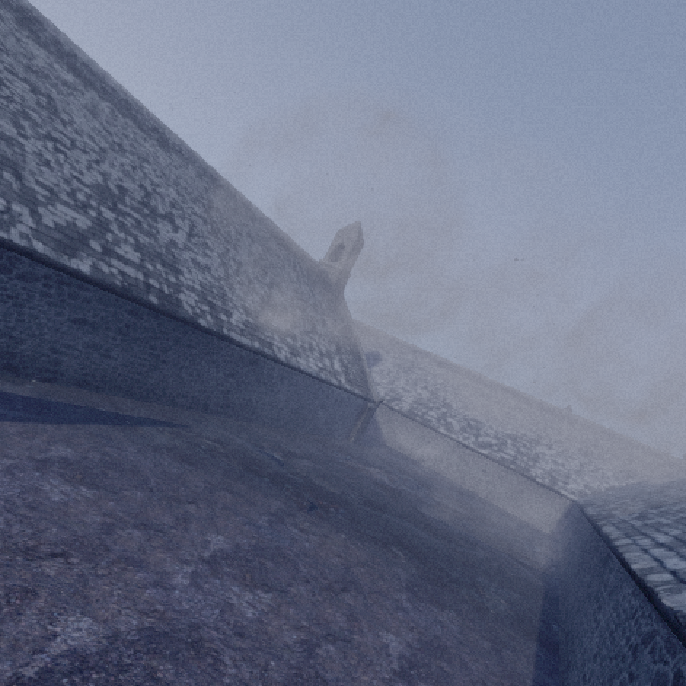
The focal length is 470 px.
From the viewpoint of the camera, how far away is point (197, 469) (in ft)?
35.8

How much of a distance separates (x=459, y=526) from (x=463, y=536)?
153 cm

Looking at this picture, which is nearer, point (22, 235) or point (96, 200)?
point (22, 235)

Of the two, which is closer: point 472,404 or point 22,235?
point 22,235

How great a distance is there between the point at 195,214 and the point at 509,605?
16776 mm

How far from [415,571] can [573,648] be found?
11.9ft

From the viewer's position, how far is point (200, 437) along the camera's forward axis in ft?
44.9

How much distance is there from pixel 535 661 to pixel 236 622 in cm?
675

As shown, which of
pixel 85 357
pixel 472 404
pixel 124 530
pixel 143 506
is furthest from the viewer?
pixel 472 404

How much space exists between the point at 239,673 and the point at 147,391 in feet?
36.2

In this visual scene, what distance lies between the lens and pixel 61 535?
241 inches

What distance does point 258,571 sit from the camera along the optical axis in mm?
7486

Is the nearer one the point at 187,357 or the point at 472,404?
the point at 187,357

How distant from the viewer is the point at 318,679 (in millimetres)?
5520

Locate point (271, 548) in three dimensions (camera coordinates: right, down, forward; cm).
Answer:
(-133, 387, 856)

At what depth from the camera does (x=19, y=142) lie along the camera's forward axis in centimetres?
1195

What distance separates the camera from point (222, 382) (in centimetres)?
1727

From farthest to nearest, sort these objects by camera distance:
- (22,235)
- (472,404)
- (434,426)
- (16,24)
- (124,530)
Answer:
(472,404)
(434,426)
(16,24)
(22,235)
(124,530)

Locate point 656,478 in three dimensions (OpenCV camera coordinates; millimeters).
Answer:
(21377, 9291, 30233)

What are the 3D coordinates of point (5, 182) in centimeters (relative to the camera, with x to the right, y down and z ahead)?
(-742, -348, 1091)

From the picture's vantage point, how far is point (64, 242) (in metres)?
11.6

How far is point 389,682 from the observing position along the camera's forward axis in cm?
610

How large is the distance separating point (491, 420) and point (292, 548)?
101 ft
